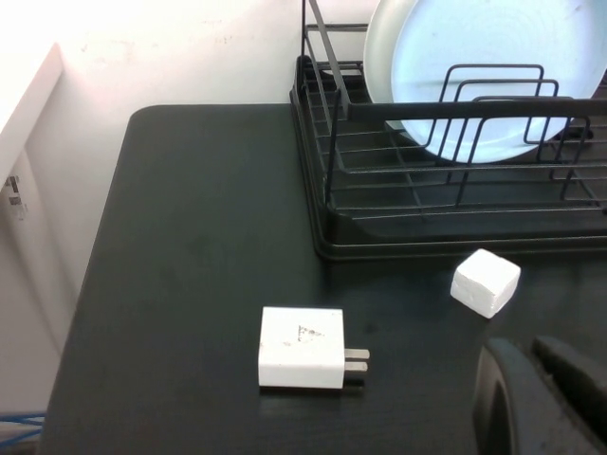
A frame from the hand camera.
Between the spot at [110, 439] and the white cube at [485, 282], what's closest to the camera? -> The spot at [110, 439].
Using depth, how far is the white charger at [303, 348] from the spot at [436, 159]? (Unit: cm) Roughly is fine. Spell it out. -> Twenty-eight centimetres.
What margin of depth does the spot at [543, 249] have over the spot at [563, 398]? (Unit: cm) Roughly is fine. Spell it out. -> Thirty-nine centimetres.
